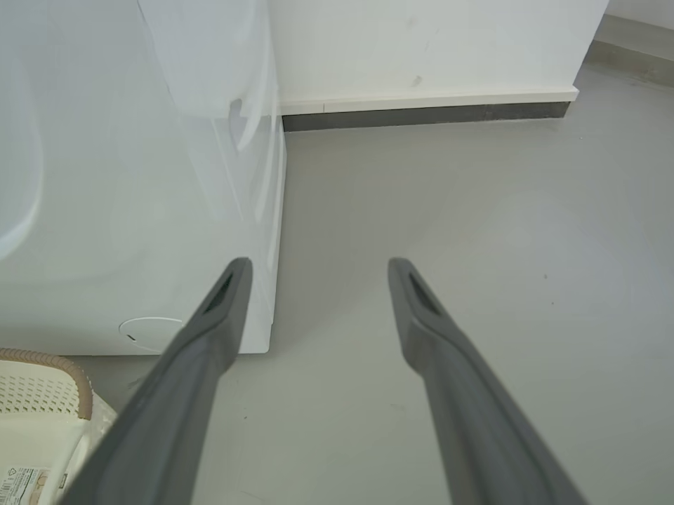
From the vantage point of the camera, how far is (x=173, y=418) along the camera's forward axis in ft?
0.204

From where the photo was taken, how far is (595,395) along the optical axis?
46.3 centimetres

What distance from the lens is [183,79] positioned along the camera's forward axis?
0.671ft

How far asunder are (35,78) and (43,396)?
0.409 m

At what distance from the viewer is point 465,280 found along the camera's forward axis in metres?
0.580

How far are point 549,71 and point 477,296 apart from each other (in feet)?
1.831

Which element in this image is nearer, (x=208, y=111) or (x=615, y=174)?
(x=208, y=111)

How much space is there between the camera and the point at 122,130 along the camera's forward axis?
19.9cm

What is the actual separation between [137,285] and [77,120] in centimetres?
17.8

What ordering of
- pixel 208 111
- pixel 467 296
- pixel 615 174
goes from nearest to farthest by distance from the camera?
1. pixel 208 111
2. pixel 467 296
3. pixel 615 174

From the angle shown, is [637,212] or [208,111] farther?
[637,212]

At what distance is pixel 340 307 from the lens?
551 millimetres

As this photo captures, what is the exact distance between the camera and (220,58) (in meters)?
0.290

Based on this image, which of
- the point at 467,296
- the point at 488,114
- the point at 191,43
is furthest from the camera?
the point at 488,114

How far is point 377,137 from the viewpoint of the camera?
2.757ft

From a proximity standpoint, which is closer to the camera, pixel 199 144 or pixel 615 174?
pixel 199 144

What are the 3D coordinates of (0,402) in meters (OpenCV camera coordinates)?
(-0.435, 0.195, 0.407)

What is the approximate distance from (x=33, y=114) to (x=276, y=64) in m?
0.645

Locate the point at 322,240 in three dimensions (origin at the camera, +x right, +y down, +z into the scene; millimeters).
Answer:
(-28, -23, 639)

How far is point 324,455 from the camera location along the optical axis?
42.0cm

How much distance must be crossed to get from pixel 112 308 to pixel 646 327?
0.715 metres

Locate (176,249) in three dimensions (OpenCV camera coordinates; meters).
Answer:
(-0.137, -0.003, 0.288)

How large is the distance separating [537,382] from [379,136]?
23.80 inches
